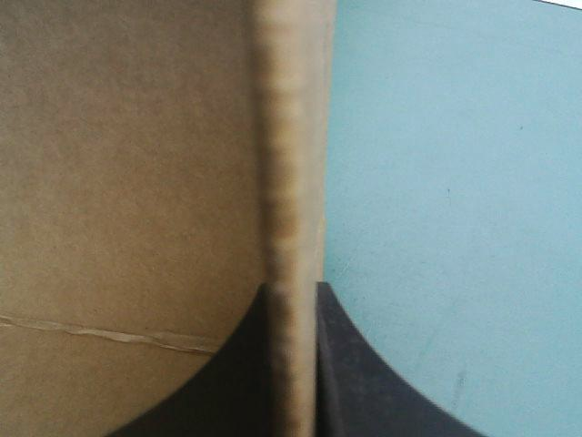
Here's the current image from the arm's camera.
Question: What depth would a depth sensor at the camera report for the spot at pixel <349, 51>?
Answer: ~437 mm

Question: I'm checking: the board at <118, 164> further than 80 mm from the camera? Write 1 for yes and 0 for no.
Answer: 1

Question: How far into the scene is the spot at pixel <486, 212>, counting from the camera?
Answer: ~380 mm

